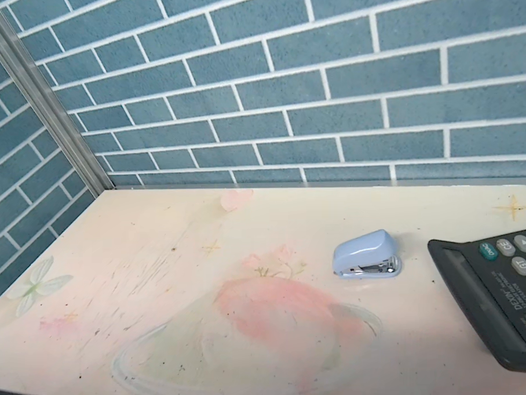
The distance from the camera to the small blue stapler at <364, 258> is 36 cm.
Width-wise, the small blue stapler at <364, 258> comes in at 6 cm.
